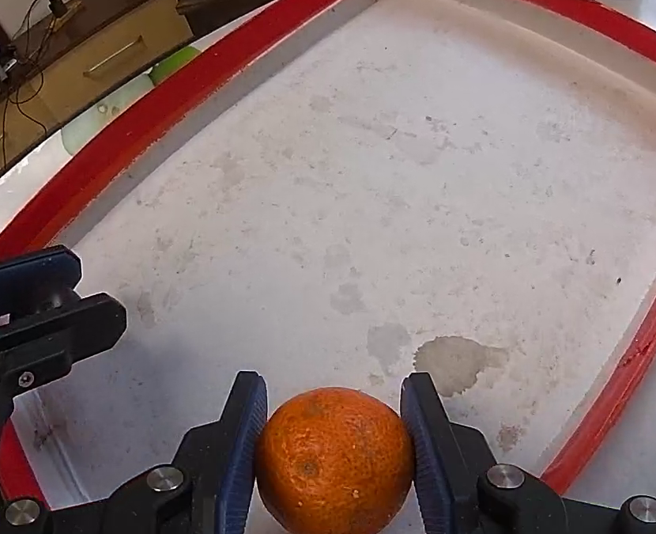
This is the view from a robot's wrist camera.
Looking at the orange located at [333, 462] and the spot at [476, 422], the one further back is the spot at [476, 422].
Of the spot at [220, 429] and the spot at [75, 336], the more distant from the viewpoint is the spot at [75, 336].
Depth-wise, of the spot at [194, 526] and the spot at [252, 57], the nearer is the spot at [194, 526].
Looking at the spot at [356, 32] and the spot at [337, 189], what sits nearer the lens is the spot at [337, 189].
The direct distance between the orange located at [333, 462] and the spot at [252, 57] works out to 19 centimetres.
